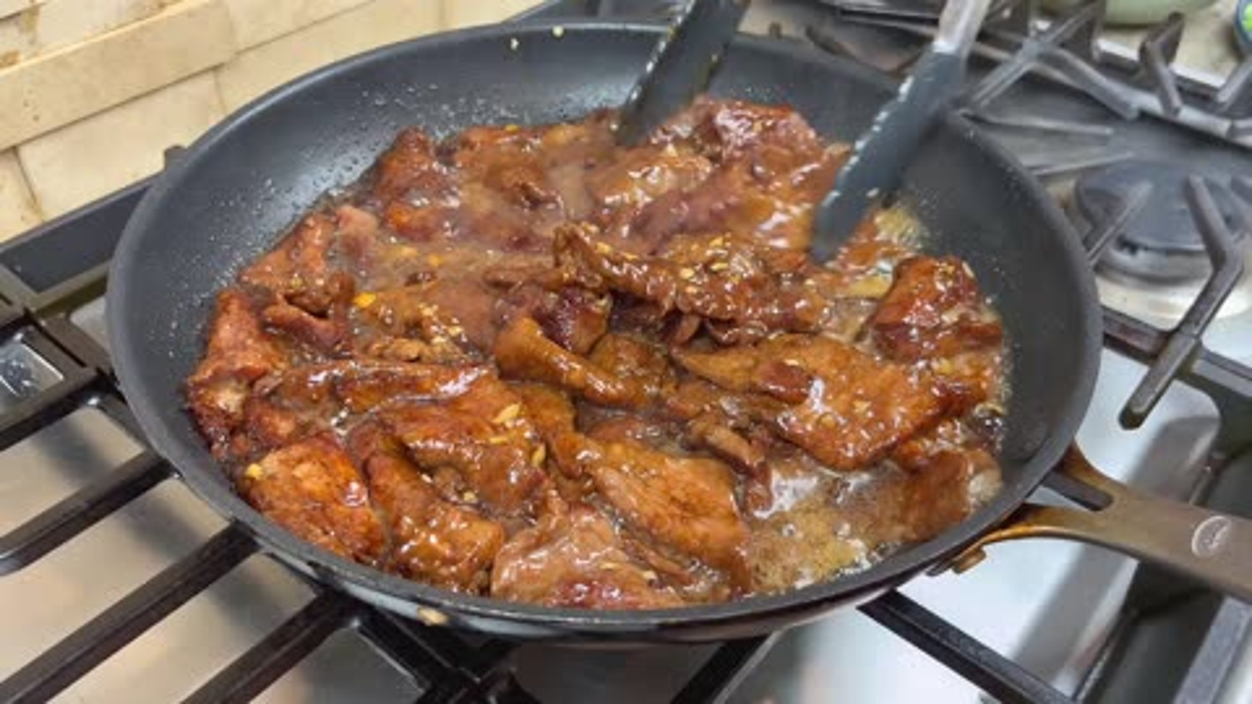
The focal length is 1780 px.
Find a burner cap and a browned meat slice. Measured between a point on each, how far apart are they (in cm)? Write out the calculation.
Burner cap: pixel (1154, 222), depth ≈ 66.2 cm
Browned meat slice: pixel (825, 395), depth ≈ 57.4 cm
Difference across the image ≈ 14.6 cm
Depth difference = 66.2 − 57.4 = 8.8 cm
Total distance = √(difference across the image² + depth difference²) = √(14.6² + 8.8²) = 17.0 cm
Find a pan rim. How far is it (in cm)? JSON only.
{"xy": [569, 616], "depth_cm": 46.6}
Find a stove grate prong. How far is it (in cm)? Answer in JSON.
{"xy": [1039, 123], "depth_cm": 70.5}
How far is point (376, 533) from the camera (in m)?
0.534
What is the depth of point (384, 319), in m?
0.613
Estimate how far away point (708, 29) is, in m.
0.675
